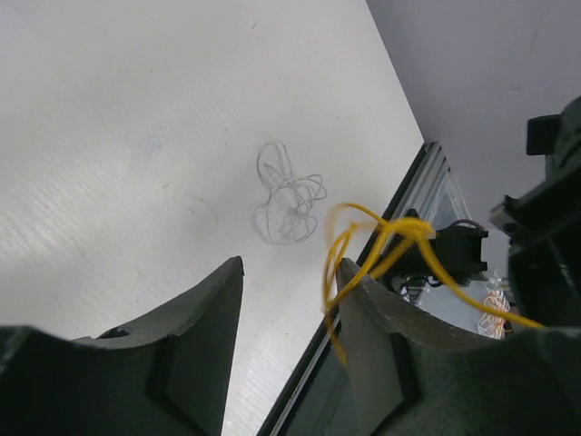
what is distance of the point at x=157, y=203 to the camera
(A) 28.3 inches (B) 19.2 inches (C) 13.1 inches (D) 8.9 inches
C
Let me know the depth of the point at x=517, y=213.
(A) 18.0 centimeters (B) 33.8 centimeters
A
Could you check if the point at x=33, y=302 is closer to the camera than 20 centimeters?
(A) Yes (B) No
B
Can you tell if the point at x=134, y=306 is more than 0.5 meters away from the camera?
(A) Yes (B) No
B
